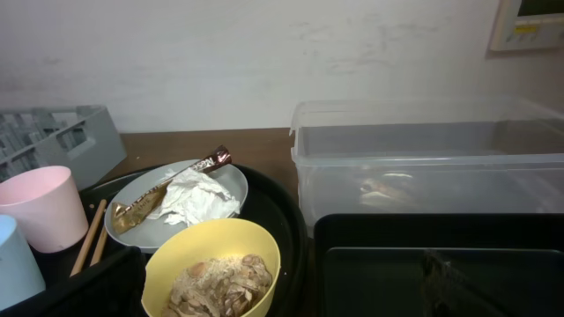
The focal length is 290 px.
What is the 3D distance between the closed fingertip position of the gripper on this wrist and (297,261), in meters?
0.21

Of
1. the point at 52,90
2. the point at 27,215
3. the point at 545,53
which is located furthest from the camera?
the point at 52,90

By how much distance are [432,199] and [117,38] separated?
623mm

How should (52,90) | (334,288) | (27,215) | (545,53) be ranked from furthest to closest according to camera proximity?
(52,90) > (545,53) > (27,215) > (334,288)

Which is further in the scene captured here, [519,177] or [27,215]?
[27,215]

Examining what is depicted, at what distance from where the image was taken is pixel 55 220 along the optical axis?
0.32 meters

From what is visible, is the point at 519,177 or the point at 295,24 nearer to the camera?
the point at 519,177

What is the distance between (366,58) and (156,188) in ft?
1.43

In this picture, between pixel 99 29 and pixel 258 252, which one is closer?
pixel 258 252

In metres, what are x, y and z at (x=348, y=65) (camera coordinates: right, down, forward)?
(0.134, -0.179, 0.555)

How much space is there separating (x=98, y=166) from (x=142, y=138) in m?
0.16

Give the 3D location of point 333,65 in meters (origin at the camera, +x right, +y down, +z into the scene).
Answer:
(0.105, -0.180, 0.557)

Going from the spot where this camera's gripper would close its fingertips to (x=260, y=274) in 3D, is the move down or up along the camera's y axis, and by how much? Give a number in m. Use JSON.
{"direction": "down", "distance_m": 0.074}

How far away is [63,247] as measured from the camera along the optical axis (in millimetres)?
338

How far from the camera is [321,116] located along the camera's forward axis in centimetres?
44.5

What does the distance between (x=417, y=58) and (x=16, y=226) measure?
0.62m

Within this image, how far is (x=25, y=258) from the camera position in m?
0.27

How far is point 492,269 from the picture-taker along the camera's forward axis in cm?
28.0

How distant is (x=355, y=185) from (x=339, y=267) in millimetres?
86

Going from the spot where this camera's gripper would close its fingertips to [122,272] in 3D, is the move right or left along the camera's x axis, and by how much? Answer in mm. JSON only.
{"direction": "left", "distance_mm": 45}

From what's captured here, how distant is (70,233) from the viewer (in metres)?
0.34

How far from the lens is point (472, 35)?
50.9 cm

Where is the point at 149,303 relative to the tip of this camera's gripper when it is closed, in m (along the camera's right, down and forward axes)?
(-0.108, 0.086, 0.141)

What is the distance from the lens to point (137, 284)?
0.09 m

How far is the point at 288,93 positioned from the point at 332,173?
342mm

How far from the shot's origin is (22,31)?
57.9 centimetres

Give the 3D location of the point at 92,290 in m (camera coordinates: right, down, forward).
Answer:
(-0.046, 0.033, 0.070)
